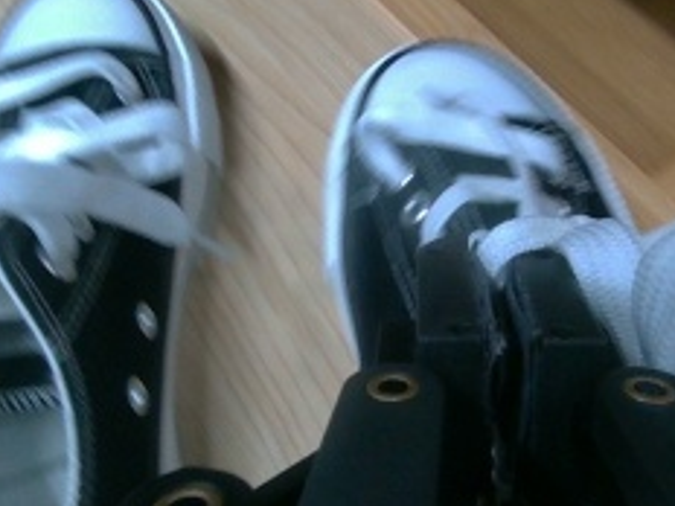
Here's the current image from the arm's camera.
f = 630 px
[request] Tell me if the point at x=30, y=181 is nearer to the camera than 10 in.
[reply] Yes.
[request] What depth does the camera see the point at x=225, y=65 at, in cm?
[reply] 27.9 cm.
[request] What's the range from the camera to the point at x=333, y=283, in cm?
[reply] 22.4 cm.
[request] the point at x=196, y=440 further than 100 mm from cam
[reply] Yes.
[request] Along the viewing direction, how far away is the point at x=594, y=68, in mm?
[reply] 242 mm.
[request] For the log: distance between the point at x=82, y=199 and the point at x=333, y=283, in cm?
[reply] 9.1 cm.
